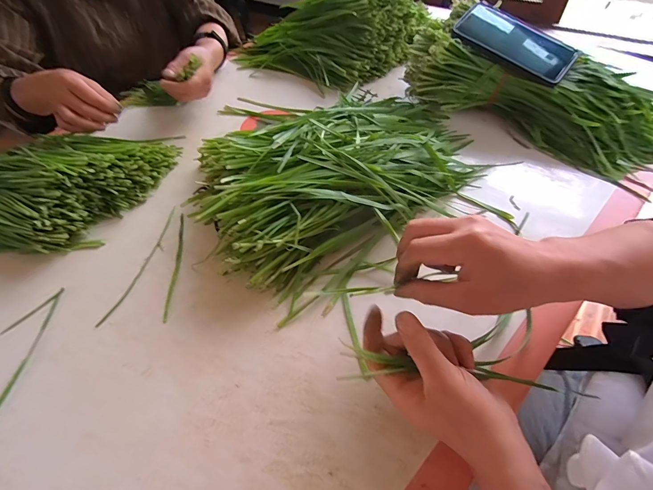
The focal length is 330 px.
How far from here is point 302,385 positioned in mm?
308

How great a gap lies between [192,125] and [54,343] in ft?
1.30

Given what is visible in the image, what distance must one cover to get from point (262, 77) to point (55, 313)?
1.733 ft

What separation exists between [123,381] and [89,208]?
240mm

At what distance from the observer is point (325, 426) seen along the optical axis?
0.29 metres

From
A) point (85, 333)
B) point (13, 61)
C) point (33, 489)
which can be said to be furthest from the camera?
point (13, 61)

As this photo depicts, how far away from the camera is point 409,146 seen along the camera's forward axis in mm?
414

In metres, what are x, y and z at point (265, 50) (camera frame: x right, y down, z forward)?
(-0.129, -0.409, 0.701)

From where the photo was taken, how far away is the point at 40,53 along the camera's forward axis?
651 mm

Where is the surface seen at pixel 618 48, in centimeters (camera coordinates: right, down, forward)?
(159.7, -107.2, 181.7)

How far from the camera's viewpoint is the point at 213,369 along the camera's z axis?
32.3 cm

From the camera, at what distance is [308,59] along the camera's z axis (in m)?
0.63

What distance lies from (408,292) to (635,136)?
43.0cm

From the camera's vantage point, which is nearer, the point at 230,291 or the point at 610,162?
the point at 230,291

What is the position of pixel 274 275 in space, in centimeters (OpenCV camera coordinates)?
(-5.4, 3.1, 34.5)

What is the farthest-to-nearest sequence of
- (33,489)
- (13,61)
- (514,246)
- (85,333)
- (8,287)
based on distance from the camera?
1. (13,61)
2. (8,287)
3. (85,333)
4. (33,489)
5. (514,246)

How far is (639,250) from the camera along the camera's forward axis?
246 millimetres

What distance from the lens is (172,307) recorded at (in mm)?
364

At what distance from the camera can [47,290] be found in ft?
1.28

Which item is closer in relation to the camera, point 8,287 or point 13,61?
point 8,287

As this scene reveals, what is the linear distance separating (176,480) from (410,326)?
0.750 feet

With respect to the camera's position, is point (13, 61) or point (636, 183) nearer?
point (636, 183)

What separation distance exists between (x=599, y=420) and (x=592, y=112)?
0.38 m
